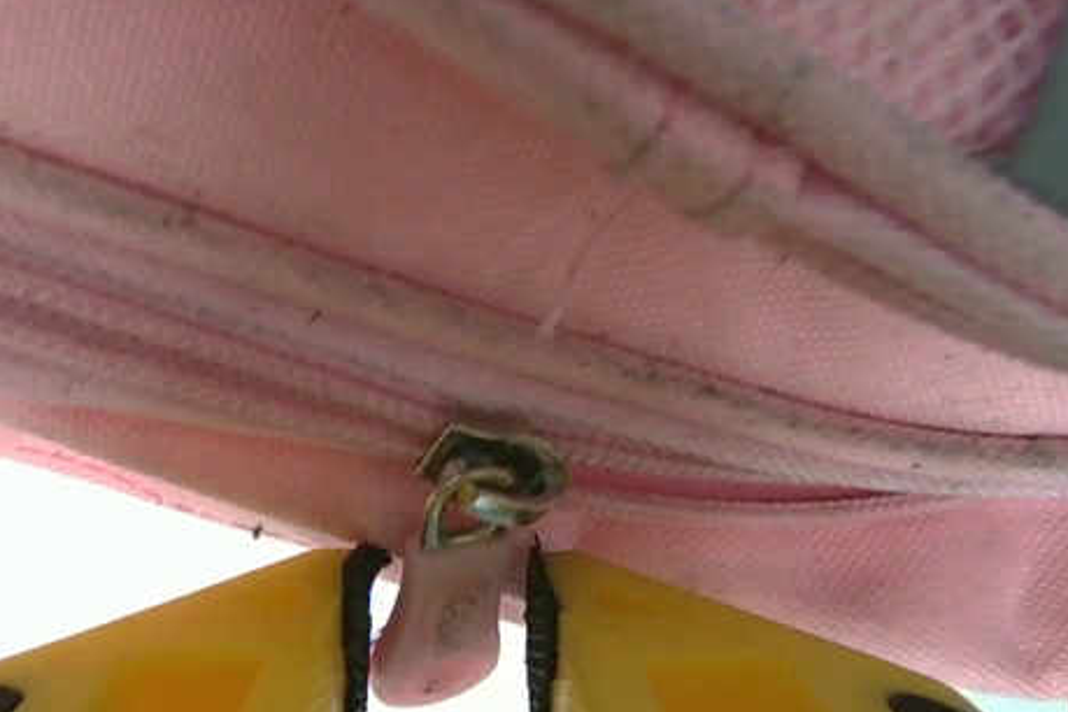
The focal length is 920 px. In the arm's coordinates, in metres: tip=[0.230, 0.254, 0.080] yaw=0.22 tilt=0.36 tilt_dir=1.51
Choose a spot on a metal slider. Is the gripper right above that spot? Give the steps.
Metal slider: at (485, 475)
Spot straight below the gripper: (450, 596)
Offset right in the image: about 0.000 m
Offset up in the image: about 0.019 m
Image right, in the arm's axes = (cos(yaw), sin(yaw)) = (cos(0.22), sin(0.22)) = (0.976, 0.218)
Image up, in the arm's axes = (-sin(yaw), cos(yaw)) = (-0.218, 0.976)
Move = offset right * image right + offset up * image up = 0.000 * (0.976, 0.218) + 0.019 * (-0.218, 0.976) = (-0.004, 0.019) m
New position = tip + move = (0.230, 0.254) + (-0.004, 0.019) = (0.226, 0.273) m
Length of the move = sqrt((-0.004)^2 + 0.019^2) = 0.019 m
Lined up (within 0.02 m)? 0.019 < 0.02, so yes
